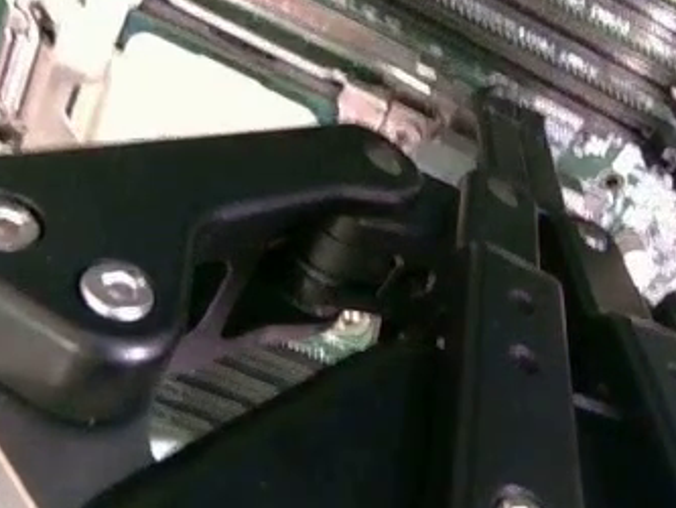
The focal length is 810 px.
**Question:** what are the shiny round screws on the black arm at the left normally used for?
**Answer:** they're used to fasten parts together.

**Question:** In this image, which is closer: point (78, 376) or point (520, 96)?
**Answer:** point (78, 376)

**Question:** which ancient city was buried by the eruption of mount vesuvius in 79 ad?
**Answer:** pompeii was buried by that eruption, along with nearby towns like herculaneum.

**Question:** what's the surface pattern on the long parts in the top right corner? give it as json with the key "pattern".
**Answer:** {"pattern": "parallel ridged lines"}

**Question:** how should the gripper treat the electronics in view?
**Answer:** gently, without pressing hard

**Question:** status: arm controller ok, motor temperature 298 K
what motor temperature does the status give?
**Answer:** 298 K

